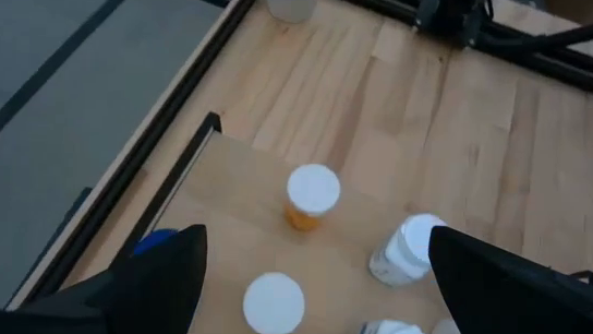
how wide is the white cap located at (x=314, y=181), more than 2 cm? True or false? True.
